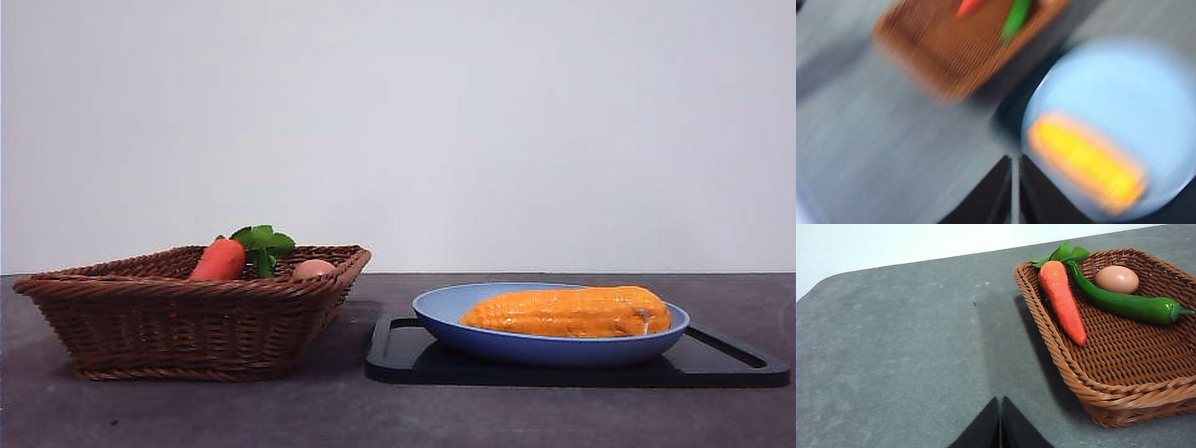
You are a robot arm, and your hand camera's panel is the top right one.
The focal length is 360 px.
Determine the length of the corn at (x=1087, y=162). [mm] The maximum extent of the corn at (x=1087, y=162) is roughly 141 millimetres.
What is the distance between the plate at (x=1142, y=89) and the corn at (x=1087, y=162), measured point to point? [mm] The estimated distance from the corn at (x=1087, y=162) to the plate at (x=1142, y=89) is 143 millimetres.
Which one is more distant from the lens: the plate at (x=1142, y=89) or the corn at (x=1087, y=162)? Of the plate at (x=1142, y=89) and the corn at (x=1087, y=162), the one sitting further away is the plate.
